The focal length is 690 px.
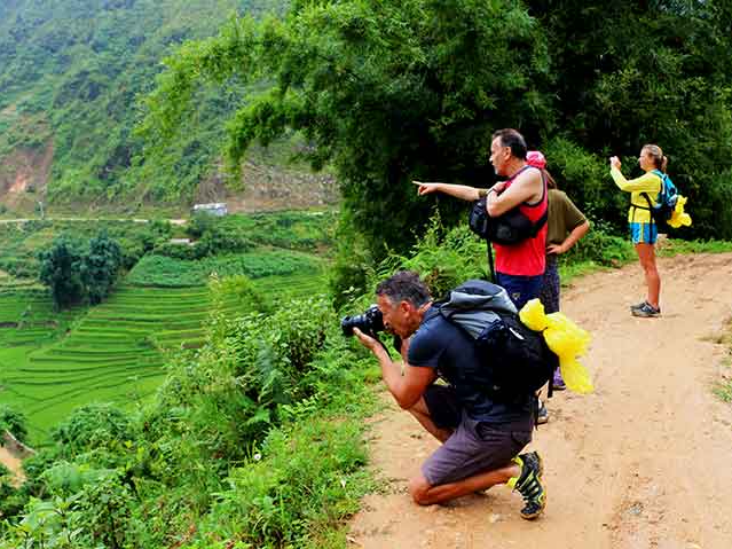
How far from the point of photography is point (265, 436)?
15.4ft

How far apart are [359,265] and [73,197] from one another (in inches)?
2389

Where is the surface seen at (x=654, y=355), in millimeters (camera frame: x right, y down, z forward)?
(2204, 622, 5367)

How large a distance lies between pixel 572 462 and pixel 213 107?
167ft

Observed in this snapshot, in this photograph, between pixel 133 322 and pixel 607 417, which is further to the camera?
pixel 133 322

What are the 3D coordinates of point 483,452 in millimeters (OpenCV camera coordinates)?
(517, 780, 3060)

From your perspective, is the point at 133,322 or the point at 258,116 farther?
the point at 133,322

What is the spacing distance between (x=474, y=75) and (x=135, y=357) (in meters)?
30.9

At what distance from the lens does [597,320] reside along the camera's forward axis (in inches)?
254

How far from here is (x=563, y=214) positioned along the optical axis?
15.2 ft

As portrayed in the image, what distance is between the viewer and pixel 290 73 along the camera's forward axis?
32.7 ft

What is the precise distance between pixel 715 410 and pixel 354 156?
7824 mm

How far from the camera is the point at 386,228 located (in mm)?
11336

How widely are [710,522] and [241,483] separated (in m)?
2.17

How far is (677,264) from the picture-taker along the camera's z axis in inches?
350

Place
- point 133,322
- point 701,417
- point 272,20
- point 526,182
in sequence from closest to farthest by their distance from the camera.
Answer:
point 526,182, point 701,417, point 272,20, point 133,322

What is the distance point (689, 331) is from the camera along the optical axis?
5911mm

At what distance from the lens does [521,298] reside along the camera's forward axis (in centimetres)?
382

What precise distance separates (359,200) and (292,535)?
8.91 meters

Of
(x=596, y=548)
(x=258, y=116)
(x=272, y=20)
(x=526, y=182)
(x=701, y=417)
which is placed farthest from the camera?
(x=258, y=116)

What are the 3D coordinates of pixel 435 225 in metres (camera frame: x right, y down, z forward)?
(0.73, -0.52, 7.32)

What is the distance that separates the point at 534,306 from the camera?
292 cm
